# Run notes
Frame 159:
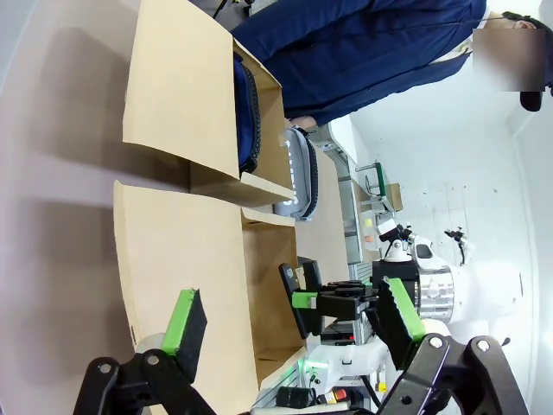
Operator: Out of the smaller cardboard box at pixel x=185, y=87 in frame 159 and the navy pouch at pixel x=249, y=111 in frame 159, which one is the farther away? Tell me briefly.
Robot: The navy pouch, by depth.
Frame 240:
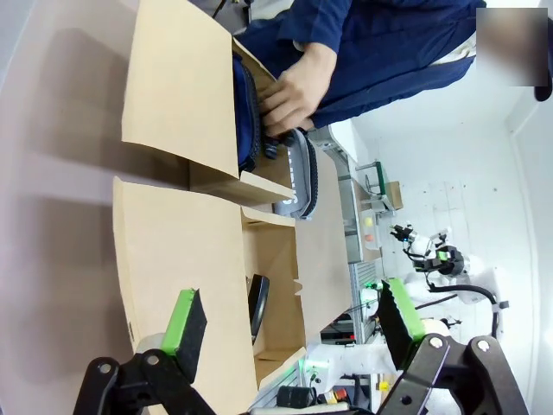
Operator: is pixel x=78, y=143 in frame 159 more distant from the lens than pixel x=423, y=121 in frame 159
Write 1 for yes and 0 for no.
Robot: 0
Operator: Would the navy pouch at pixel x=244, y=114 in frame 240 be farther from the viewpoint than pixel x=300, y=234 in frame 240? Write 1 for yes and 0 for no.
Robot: 0
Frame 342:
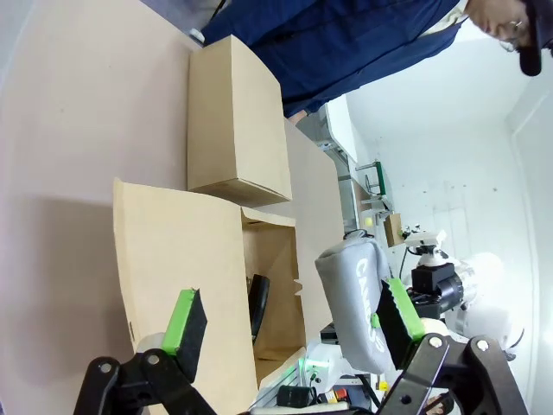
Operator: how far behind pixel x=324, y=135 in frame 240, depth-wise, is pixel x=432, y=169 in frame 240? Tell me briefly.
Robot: 1.781 m behind.
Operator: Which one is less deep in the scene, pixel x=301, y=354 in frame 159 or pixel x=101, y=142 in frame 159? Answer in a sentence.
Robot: That's pixel x=101, y=142 in frame 159.
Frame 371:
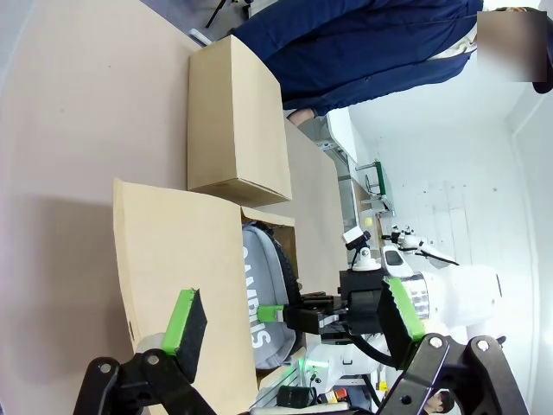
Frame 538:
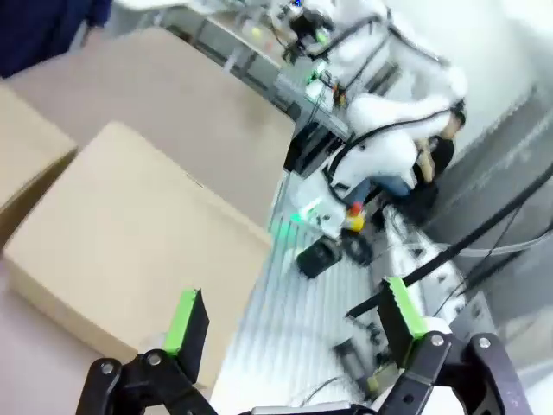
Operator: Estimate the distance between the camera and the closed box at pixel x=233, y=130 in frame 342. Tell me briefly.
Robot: Maybe 0.404 m.
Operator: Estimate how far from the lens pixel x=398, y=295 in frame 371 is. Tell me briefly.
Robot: About 0.117 m from the camera.
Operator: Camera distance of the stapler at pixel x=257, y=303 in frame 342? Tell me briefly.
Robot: Around 0.486 m.
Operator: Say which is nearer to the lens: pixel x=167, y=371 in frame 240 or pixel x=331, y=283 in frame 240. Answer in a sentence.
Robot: Pixel x=167, y=371 in frame 240 is nearer.
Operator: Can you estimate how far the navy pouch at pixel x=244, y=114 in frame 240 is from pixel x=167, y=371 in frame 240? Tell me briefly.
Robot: Estimated: 0.452 m.
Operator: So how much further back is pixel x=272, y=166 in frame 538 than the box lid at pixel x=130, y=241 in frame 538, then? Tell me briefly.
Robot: By about 0.464 m.
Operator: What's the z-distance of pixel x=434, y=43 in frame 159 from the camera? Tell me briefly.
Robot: About 0.601 m from the camera.
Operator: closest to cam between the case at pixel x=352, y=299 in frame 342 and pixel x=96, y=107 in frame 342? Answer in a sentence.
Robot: Pixel x=96, y=107 in frame 342 is the nearer one.
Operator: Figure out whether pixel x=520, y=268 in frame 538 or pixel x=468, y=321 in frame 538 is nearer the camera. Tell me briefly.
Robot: Should be pixel x=468, y=321 in frame 538.
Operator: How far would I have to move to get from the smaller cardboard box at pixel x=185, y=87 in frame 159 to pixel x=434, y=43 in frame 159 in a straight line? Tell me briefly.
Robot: Best guess: 0.612 m.
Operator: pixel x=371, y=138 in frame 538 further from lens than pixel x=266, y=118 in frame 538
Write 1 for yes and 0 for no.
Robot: 0
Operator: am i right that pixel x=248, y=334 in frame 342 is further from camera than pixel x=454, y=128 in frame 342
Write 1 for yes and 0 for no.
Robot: 0
